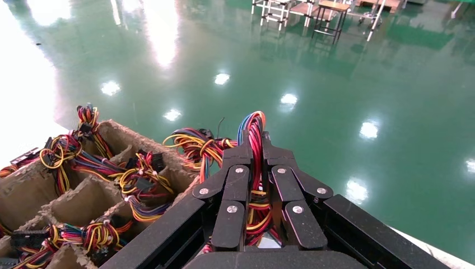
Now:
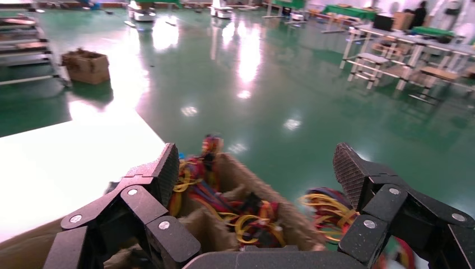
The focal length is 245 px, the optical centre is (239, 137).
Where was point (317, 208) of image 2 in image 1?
[184, 147]
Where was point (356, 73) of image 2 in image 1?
[266, 16]
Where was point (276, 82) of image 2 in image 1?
[191, 39]
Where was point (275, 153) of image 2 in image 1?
[202, 111]
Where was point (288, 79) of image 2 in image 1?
[203, 34]
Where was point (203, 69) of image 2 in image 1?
[108, 38]
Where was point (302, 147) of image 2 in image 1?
[228, 99]
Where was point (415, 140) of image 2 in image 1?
[325, 72]
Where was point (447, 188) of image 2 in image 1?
[351, 107]
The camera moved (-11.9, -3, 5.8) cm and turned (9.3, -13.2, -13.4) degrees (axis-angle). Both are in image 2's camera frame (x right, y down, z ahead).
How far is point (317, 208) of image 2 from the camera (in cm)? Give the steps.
In image 1: (184, 147)
Lens distortion: small
With the camera's turn undone = (184, 147) rotated by (-9.3, 13.2, 13.4) degrees = (235, 180)
Shift in x = 235 − 317 = -82 px
Pixels from centre = 235 − 239 = -4 px
Depth = (focal length × move right − pixels from centre × move ahead) ÷ shift = (245 × (-11.9) − (-4) × 5.8) ÷ (-82) = (-2915.5 − (-23.2)) ÷ (-82) = -2892.3 ÷ (-82) = 35.3 cm
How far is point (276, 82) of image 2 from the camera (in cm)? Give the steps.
In image 1: (191, 39)
Lens distortion: small
With the camera's turn undone = (191, 39) rotated by (-9.3, 13.2, 13.4) degrees = (267, 82)
Shift in x = 267 − 276 = -9 px, too small to triangulate
Depth by eye ≈ 341.9 cm
